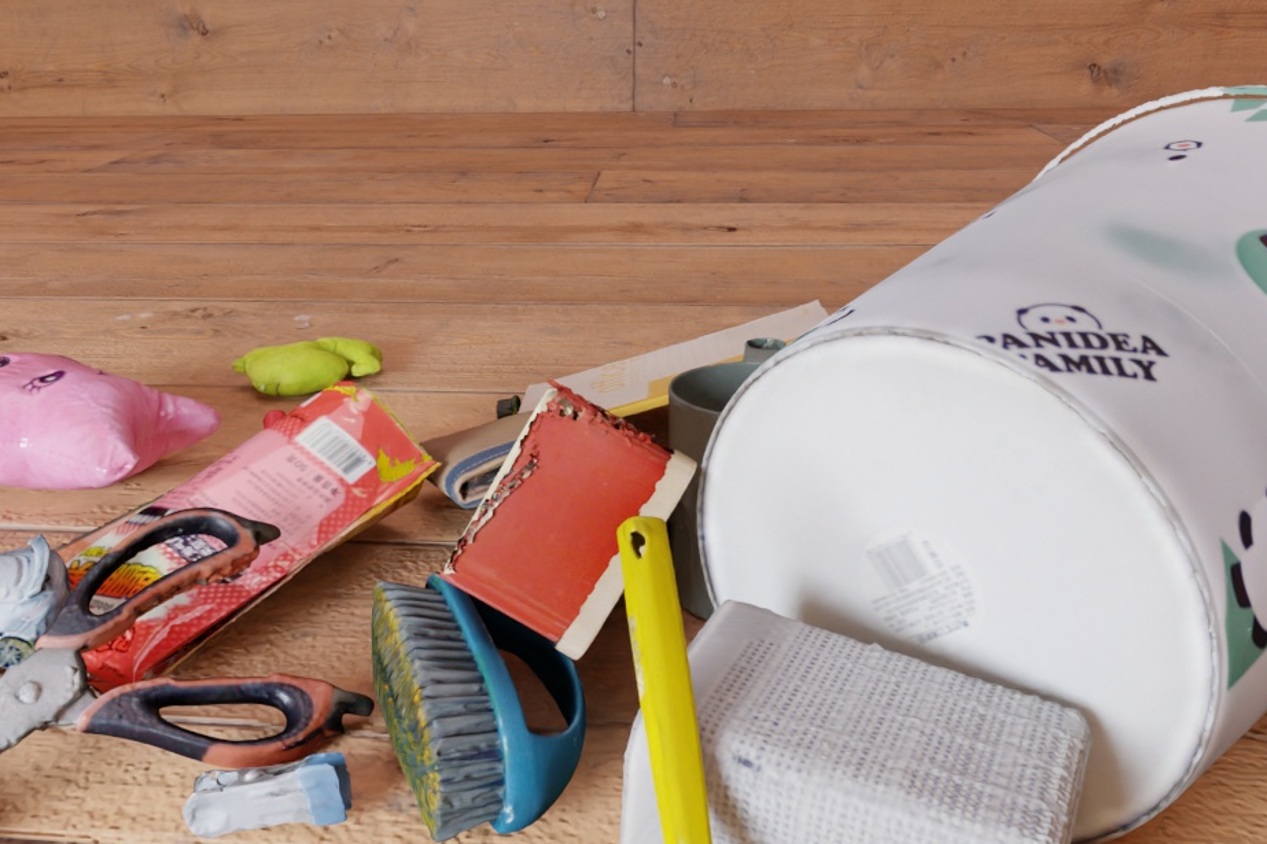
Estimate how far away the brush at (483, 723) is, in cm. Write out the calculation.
Edges: (438, 575), (438, 840)
Physical size across the line of sight ≈ 10.0 cm
Size in the image = 840 - 575 = 265 px
Focal length ≈ 1260 px
Distance from the camera = focal length · physical size / size in the image = 1260 · 10.0 / 265 = 47.5 cm
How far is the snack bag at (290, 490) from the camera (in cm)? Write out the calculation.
Edges: (83, 653), (410, 435)
Physical size across the line of sight ≈ 18.7 cm
Size in the image = √((410 - 83)² + (653 - 435)²) = 393 px
Distance from the camera = focal length · physical size / size in the image = 1260 · 18.7 / 393 = 60.0 cm
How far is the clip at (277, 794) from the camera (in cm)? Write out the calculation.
Edges: (184, 805), (350, 787)
Physical size across the line of sight ≈ 5.8 cm
Size in the image = √((350 - 184)² + (805 - 787)²) = 167 px
Distance from the camera = focal length · physical size / size in the image = 1260 · 5.8 / 167 = 43.8 cm
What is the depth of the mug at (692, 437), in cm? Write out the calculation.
Edges: (761, 337), (686, 612)
Physical size across the line of sight ≈ 13.6 cm
Size in the image = √((761 - 686)² + (612 - 337)²) = 285 px
Distance from the camera = focal length · physical size / size in the image = 1260 · 13.6 / 285 = 60.1 cm
